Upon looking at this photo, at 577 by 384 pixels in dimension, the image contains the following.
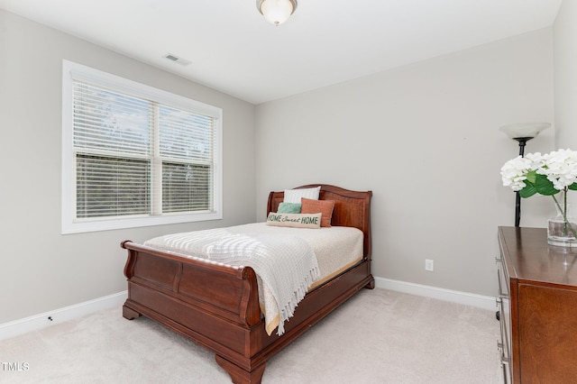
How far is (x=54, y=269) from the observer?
2436mm

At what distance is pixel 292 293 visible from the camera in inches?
73.0

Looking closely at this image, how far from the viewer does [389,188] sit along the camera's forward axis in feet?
10.6

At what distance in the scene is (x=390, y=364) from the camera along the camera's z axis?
1.83 meters

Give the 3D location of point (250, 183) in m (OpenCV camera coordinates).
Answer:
(-0.60, -0.13, 4.39)

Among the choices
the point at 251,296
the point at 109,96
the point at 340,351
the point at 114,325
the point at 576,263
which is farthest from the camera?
the point at 109,96

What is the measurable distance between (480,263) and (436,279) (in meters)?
0.45

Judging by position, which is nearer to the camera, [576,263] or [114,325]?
[576,263]

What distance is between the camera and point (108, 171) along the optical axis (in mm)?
2824

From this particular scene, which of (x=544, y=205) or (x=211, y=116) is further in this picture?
(x=211, y=116)

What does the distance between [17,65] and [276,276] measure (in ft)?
8.72

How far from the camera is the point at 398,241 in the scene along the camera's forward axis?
10.5 ft

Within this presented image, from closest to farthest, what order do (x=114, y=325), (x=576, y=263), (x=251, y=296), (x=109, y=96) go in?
(x=576, y=263)
(x=251, y=296)
(x=114, y=325)
(x=109, y=96)

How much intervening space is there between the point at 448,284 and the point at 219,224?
2.85 m

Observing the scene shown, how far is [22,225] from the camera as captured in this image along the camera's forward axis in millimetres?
2271

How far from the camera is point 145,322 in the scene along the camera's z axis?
2418 mm

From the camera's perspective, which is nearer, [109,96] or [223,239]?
[223,239]

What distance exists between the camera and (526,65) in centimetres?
252

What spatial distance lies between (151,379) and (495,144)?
3.34 metres

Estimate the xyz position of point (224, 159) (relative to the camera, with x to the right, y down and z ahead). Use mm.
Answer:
(-913, -466, 3955)

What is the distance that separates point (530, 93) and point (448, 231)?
144 centimetres

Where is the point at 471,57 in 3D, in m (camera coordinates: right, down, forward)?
(1.81, -1.34, 2.77)

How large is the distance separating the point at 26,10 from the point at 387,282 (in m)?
4.20
